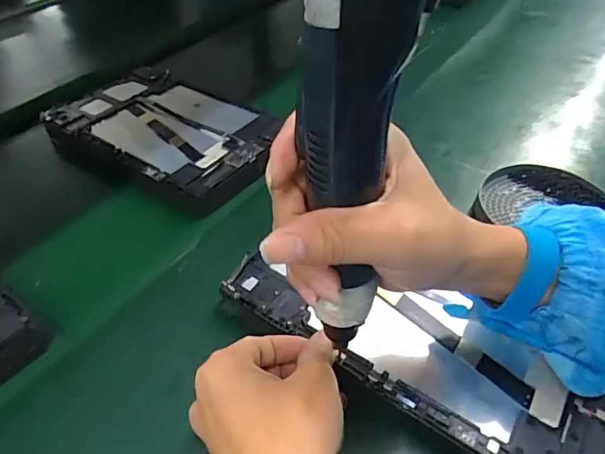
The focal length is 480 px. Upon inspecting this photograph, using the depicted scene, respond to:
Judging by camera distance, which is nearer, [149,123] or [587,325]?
[587,325]

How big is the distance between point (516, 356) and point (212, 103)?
1.292 ft

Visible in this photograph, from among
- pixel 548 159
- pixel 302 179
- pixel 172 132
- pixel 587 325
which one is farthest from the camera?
pixel 548 159

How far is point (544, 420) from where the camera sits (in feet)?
0.898

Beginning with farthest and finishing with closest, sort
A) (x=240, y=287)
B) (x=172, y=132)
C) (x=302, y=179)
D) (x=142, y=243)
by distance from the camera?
(x=172, y=132), (x=142, y=243), (x=240, y=287), (x=302, y=179)

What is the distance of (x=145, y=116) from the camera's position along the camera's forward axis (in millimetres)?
510

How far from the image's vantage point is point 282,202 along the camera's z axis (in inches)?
8.62

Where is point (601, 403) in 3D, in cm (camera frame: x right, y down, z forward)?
(17.0, 10.1, 27.6)

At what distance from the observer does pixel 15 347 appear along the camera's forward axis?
0.311 m

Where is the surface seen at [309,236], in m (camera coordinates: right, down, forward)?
(0.003, 0.004, 0.198)

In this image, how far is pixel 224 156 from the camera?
0.455 metres

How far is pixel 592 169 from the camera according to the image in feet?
1.519

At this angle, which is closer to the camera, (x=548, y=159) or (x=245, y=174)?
(x=245, y=174)

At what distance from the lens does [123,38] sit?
88.5cm

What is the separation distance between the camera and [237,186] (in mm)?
440

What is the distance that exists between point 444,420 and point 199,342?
162mm

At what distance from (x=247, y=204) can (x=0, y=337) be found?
0.219 m

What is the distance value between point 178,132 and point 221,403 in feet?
1.066

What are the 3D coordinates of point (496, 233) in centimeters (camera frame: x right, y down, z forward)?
(10.1, 0.3, 25.1)

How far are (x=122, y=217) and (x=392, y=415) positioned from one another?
28.9cm

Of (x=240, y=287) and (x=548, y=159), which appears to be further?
(x=548, y=159)

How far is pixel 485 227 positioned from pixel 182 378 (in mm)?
207

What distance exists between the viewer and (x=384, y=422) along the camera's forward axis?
0.943 ft
